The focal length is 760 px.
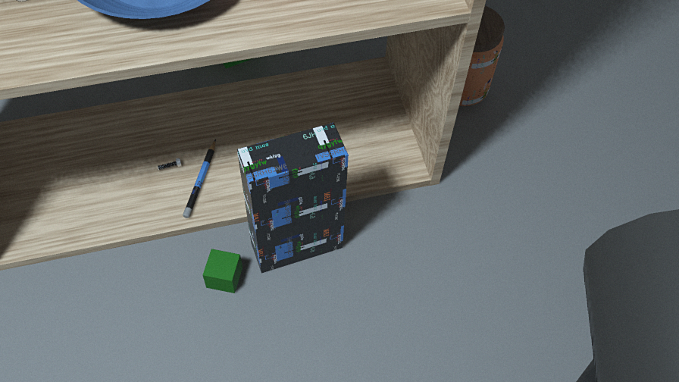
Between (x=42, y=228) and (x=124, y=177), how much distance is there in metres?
0.10

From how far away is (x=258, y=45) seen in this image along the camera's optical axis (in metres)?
0.59

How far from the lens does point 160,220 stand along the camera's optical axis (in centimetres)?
79.7

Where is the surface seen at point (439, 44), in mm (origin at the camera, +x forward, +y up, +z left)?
(714, 138, -94)

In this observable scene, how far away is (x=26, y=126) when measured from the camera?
85.7 cm

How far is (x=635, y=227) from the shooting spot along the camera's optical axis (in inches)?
9.25

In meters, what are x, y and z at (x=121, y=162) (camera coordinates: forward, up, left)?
(0.834, 0.031, 0.240)

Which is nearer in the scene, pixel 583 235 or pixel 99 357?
pixel 99 357

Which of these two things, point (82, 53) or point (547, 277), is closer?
point (82, 53)

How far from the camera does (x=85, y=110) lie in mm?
871

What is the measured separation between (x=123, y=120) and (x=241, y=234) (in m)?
0.20

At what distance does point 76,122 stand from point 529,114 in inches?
20.71

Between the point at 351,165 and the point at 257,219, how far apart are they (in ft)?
0.61

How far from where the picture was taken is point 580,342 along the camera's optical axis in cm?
74.8

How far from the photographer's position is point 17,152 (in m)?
0.84

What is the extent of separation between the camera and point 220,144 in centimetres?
85.0

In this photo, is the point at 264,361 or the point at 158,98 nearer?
the point at 264,361
